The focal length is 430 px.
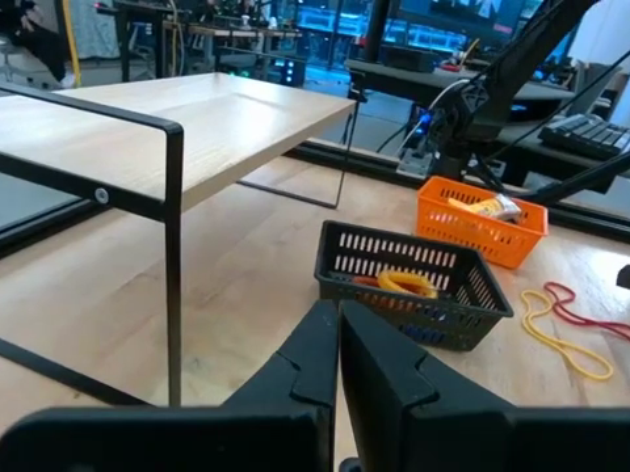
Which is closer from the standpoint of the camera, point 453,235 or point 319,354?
point 319,354

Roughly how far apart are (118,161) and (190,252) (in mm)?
226

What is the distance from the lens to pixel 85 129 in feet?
0.857

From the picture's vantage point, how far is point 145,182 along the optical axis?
0.654 feet

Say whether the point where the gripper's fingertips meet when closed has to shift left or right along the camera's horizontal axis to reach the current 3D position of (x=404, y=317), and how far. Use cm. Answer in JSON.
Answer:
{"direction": "right", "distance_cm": 6.7}

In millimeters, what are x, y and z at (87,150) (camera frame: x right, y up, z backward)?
(-126, 47, -228)

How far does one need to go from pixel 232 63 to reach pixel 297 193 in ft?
12.268

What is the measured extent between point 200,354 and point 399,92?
3.324 ft

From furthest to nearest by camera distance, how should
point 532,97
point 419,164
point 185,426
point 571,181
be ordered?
1. point 532,97
2. point 419,164
3. point 571,181
4. point 185,426

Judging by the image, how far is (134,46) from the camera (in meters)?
3.514

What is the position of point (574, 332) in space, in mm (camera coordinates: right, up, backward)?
(252, -94, -422)

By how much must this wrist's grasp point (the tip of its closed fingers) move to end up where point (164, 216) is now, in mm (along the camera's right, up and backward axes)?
(-72, 29, -78)

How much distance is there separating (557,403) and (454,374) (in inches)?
12.84

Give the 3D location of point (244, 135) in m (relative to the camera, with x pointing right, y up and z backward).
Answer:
(-0.051, 0.073, -0.307)

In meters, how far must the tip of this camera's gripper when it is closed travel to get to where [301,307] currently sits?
0.279

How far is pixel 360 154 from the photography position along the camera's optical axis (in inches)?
31.93

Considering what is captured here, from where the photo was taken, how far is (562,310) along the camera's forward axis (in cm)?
45.4

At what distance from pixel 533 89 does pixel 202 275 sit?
1.207 m

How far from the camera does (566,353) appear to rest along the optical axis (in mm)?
389

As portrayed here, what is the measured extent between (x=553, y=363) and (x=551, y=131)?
2.211ft

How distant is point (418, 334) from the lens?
0.354 metres

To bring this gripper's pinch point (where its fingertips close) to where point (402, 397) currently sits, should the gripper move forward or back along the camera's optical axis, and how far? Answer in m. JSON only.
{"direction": "back", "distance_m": 0.048}

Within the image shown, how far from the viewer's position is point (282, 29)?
3.871 m

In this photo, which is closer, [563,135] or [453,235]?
[453,235]

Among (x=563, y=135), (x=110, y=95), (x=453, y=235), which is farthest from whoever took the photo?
(x=563, y=135)

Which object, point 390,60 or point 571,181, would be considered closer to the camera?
point 571,181

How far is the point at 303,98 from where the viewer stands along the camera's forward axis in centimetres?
48.6
